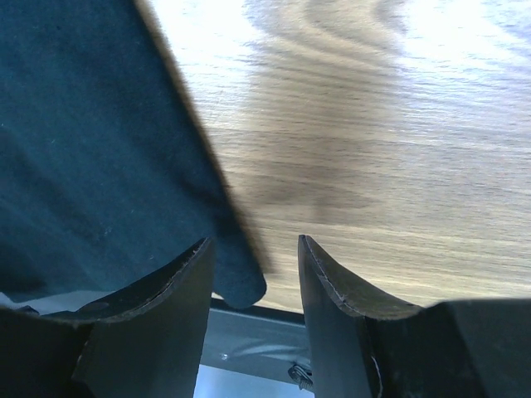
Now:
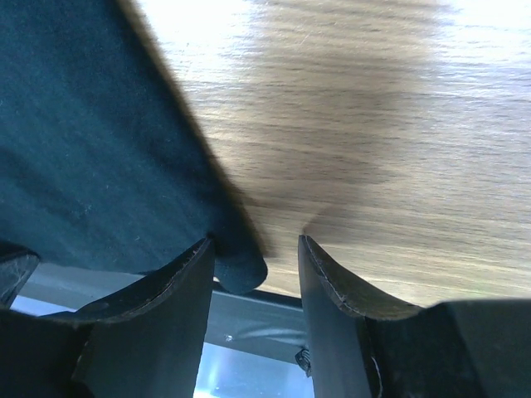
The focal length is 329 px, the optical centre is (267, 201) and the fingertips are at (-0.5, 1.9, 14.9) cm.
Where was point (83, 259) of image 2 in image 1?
[97, 280]
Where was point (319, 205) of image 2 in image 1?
[312, 226]
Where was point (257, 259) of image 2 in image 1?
[258, 275]
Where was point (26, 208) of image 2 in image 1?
[52, 230]
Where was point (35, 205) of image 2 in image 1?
[61, 227]
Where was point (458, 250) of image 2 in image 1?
[426, 262]
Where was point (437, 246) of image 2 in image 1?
[409, 259]
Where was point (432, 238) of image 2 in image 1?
[405, 252]
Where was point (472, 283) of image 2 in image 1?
[439, 291]
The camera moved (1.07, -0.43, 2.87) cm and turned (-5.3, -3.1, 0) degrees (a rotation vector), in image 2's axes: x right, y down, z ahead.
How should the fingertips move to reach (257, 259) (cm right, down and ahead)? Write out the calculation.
Match in image 1: (258, 275)
Lens distortion: small
With the camera's turn undone = (258, 275) rotated by (5.3, 3.1, 0) degrees = (276, 244)
Shift in x = 276 − 257 = 19 px
Pixels from centre = 276 − 267 = 9 px
Depth = (focal length × move right − pixels from centre × move ahead) / shift = (329 × 1.07 − 9 × 2.87) / 19 = (352.03 − 25.83) / 19 = 326.2 / 19 = 17.2 cm
Right of the camera = (x − centre x) × depth / focal length = (257 − 267) × 17.2 / 329 = -0.5 cm
Down from the camera = (y − centre y) × depth / focal length = (259 − 201) × 17.2 / 329 = 3.0 cm
Offset = (right, down, depth) − fingertips = (-0.5, 3.0, 17.2) − (-0.5, 1.9, 14.9) = (0.0, 1.1, 2.3) cm
Between the fingers? no
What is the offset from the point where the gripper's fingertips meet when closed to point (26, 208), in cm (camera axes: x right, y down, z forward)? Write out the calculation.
Match in image 1: (52, 230)
Lens distortion: small
With the camera's turn undone = (52, 230) rotated by (5.3, 3.1, 0) degrees = (77, 199)
Shift in x = 77 − 26 = 51 px
Pixels from centre = 77 − 267 = -190 px
Depth = (focal length × move right − pixels from centre × move ahead) / shift = (329 × 1.07 − (-190) × 2.87) / 51 = (352.03 − (-545.3)) / 51 = 897.33 / 51 = 17.6 cm
Right of the camera ≈ -13.1 cm
Down from the camera ≈ 0.4 cm
Offset = (right, down, depth) − fingertips = (-13.1, 0.4, 17.6) − (-0.5, 1.9, 14.9) = (-12.6, -1.5, 2.7) cm
Between the fingers? no
